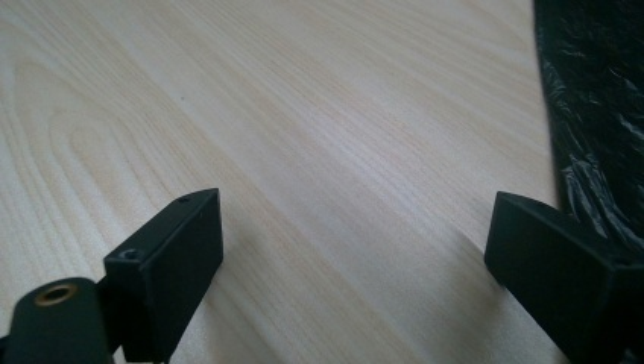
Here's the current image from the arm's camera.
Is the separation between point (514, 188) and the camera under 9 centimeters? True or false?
false

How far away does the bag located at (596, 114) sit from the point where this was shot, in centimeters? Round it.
Around 13 centimeters.

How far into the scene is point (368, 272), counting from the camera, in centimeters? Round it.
Around 10 centimeters.

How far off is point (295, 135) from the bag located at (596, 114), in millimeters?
roughly 119 millimeters

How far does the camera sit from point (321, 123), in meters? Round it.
The depth is 0.13 meters.

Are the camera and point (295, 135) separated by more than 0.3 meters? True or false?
false

